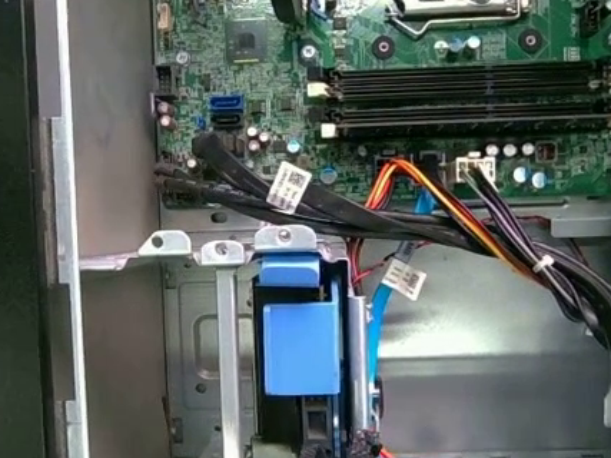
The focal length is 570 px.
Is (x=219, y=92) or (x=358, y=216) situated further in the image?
(x=219, y=92)

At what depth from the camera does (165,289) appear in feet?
1.031

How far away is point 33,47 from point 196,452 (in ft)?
0.784

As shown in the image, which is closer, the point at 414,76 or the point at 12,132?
the point at 12,132

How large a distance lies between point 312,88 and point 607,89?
14.5 centimetres

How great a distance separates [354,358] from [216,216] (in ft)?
0.526

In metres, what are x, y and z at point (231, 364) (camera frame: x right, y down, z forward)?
(-0.021, 0.039, 0.162)

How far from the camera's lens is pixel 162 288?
1.030ft

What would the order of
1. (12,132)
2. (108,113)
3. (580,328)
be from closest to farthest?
1. (12,132)
2. (108,113)
3. (580,328)

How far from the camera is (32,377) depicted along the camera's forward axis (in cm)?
14.4

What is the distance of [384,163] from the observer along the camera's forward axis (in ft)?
0.914

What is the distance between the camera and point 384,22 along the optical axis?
0.295 metres

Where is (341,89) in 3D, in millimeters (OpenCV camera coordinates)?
(18, -70, 287)

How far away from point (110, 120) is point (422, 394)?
215 mm

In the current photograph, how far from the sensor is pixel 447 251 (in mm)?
311

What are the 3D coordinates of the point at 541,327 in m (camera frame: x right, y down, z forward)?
(0.130, 0.054, 0.310)

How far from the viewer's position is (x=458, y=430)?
312 millimetres

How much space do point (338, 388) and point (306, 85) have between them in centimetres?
18.2

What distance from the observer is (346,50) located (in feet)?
0.971

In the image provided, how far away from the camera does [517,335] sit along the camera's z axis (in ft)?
1.019

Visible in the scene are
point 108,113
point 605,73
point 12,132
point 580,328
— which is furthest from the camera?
point 580,328

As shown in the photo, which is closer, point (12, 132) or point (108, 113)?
point (12, 132)

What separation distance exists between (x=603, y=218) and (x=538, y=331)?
69 millimetres
